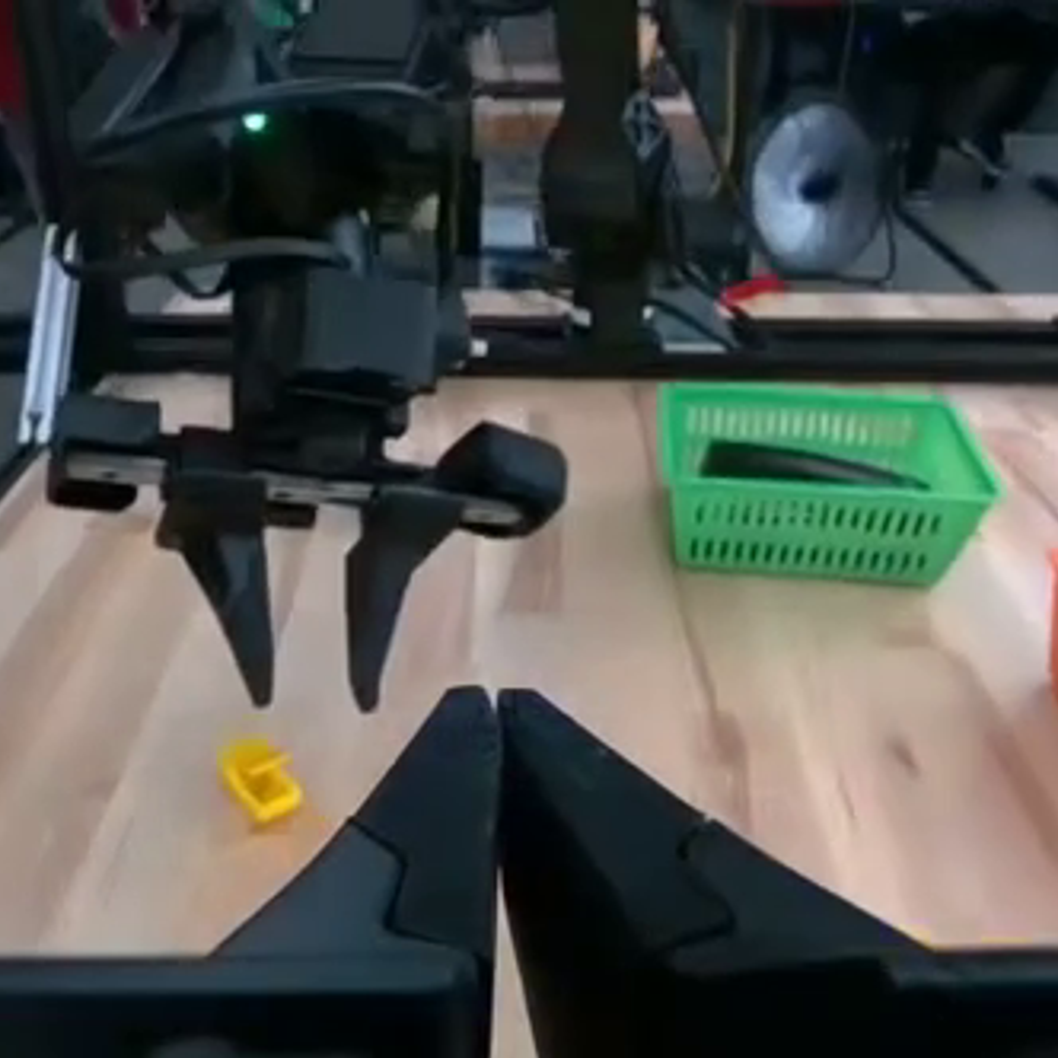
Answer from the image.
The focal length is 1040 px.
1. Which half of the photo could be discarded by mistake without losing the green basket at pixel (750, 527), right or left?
left
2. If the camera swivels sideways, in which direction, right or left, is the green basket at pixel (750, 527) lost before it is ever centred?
left
